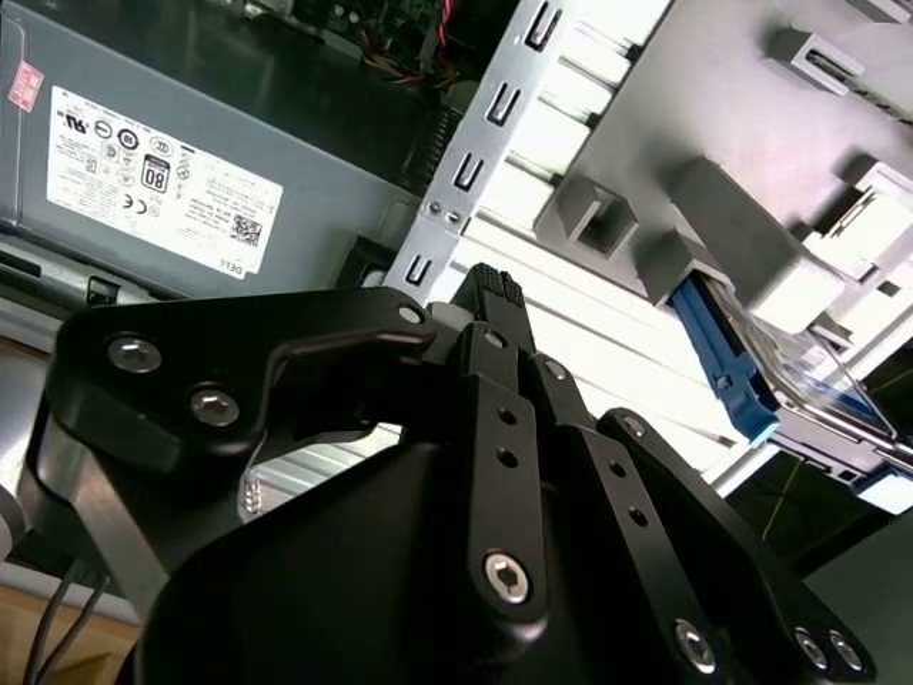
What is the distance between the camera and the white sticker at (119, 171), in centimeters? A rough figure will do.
19 centimeters
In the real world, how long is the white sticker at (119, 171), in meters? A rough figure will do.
0.08 meters
